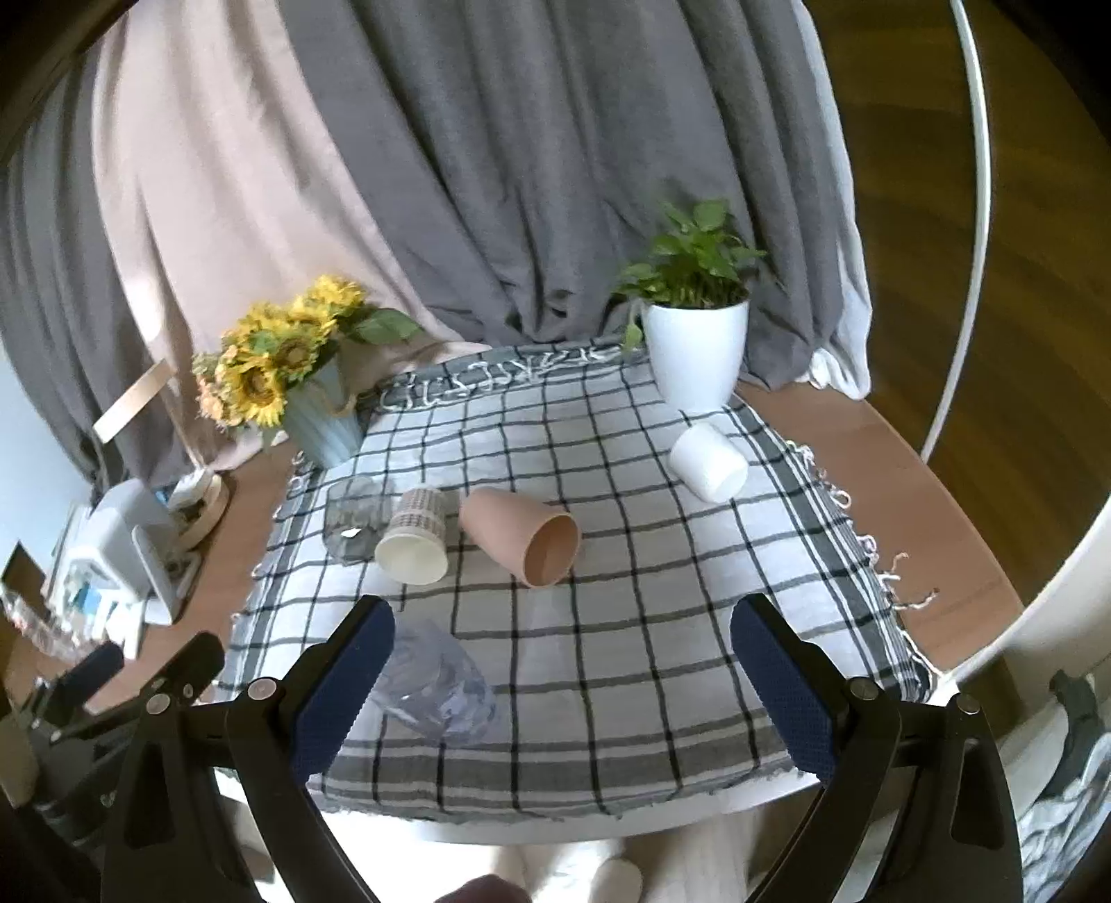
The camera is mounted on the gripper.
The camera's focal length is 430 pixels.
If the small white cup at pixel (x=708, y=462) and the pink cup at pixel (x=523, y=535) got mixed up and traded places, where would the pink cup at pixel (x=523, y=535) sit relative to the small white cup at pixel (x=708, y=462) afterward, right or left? right
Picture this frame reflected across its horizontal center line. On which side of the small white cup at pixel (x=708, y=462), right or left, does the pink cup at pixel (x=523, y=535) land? left
